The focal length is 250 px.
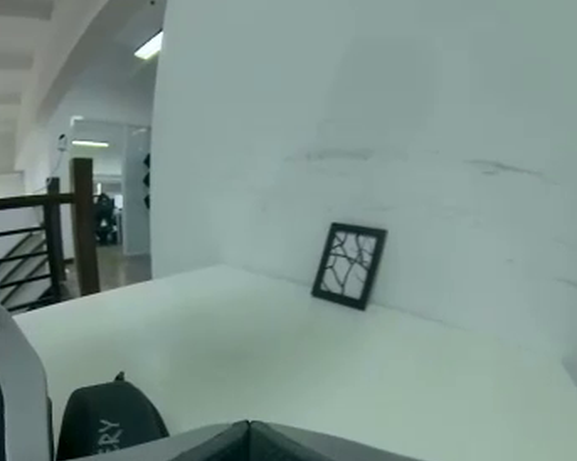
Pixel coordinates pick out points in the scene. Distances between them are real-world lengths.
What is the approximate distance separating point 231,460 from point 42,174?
453.9 centimetres

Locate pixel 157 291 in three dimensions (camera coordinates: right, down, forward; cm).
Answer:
(-25.7, 11.2, 44.6)

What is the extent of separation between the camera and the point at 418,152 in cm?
45.3

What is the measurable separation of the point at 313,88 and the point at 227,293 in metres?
0.48

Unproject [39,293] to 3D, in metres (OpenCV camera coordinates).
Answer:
(-2.443, 0.466, 1.759)

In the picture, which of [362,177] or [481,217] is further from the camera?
[362,177]

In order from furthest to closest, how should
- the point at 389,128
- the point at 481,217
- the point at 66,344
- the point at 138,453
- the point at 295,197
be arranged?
1. the point at 295,197
2. the point at 389,128
3. the point at 481,217
4. the point at 66,344
5. the point at 138,453

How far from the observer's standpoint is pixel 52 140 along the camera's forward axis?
9.243 feet

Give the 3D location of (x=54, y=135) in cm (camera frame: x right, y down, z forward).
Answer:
(-322.9, -160.9, 282.3)

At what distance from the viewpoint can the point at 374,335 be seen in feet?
1.17

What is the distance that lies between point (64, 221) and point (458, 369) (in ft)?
12.34

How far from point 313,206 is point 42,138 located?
433.8 cm

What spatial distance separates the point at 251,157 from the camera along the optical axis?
0.65 metres

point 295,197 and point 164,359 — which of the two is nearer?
point 164,359

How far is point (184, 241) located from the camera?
792 mm

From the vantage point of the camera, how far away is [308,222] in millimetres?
570

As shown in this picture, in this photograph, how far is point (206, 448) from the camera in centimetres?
6.4

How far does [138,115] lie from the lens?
146.46 inches

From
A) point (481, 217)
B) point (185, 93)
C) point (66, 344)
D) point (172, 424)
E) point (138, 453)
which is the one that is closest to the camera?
point (138, 453)

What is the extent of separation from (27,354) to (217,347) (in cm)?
23.9

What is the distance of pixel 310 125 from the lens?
567mm

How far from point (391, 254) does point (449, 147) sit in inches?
8.60

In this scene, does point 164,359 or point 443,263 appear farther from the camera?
point 443,263
